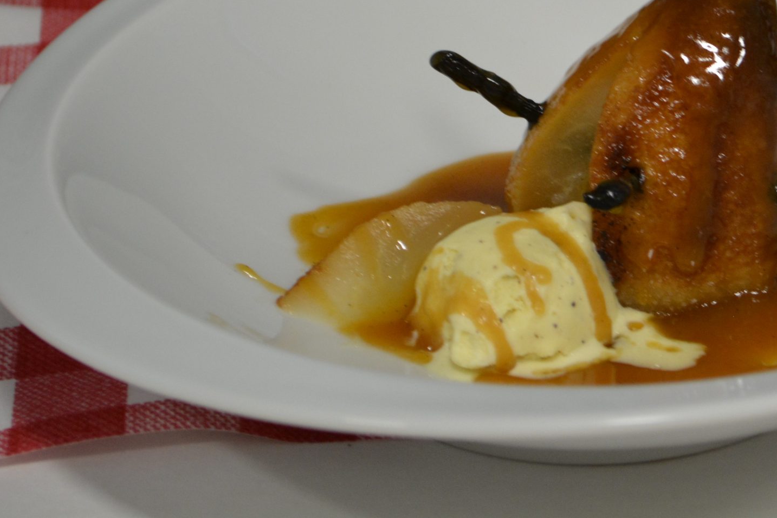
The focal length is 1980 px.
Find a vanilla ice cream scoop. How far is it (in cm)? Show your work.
Location: (532, 302)
Endpoints: (418, 277), (701, 346)
Apparent size = √((701 - 418)² + (346 - 277)²) = 291 px
Real size ≈ 5.6 cm
Depth = focal length · real size / apparent size = 1980 · 5.6 / 291 = 38.1 cm
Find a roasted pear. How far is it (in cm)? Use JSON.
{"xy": [681, 135], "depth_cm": 38.4}
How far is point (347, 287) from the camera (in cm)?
39.5
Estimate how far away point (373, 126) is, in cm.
46.8
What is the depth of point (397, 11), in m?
0.480
